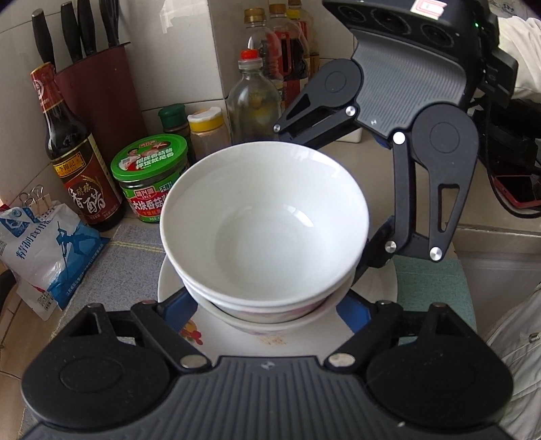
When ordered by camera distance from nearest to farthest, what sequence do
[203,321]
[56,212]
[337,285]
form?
1. [337,285]
2. [203,321]
3. [56,212]

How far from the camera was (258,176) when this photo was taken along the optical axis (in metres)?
0.161

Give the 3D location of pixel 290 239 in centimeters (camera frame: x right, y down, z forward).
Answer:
(1.5, 0.7, 16.1)

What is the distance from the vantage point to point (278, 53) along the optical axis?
1.192 feet

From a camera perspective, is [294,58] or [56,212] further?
[294,58]

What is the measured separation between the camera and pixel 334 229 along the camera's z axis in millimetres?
147

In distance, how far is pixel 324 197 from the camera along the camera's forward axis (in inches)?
5.99

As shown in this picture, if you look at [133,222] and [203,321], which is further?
[133,222]

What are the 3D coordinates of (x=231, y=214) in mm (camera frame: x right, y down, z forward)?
(-23, -9, 164)

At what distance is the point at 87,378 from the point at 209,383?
0.034 m

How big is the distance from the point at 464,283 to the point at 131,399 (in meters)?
0.286

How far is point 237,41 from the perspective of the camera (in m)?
0.308

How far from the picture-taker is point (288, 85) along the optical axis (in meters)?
0.431

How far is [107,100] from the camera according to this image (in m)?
0.266

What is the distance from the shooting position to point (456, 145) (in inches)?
3.98

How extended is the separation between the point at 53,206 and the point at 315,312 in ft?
1.099

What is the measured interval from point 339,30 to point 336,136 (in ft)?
2.059
